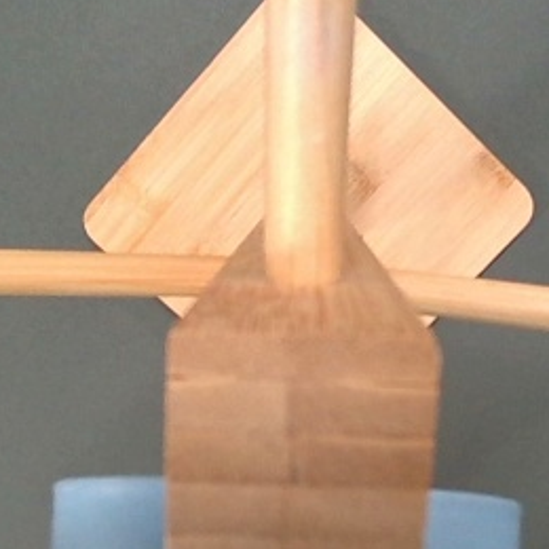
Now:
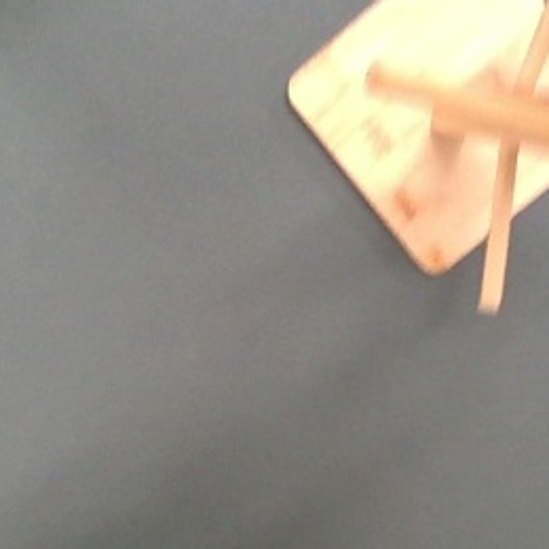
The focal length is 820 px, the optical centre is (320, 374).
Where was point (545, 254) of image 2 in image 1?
[472, 383]
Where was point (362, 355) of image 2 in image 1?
hidden
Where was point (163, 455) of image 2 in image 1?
out of view
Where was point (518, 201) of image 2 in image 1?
[421, 321]
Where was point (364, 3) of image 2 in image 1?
[170, 101]
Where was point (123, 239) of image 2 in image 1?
out of view
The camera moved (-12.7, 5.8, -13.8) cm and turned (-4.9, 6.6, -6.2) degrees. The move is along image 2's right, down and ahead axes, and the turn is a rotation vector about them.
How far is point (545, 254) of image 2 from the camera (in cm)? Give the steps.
In image 1: (472, 383)
Lens distortion: small
Corrected for the turn = (472, 383) rotated by (4.9, -6.6, 6.2) degrees = (378, 324)
Shift in x = 378 − 545 = -167 px
Pixels from centre = 378 − 320 = 58 px
Depth = (focal length × move right − pixels from centre × move ahead) ÷ shift = (820 × (-12.7) − 58 × (-13.8)) ÷ (-167) = (-10414 − (-800.4)) ÷ (-167) = -9613.6 ÷ (-167) = 57.6 cm
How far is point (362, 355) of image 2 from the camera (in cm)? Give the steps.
In image 1: hidden, so can't triangulate
Depth ≈ 58.3 cm
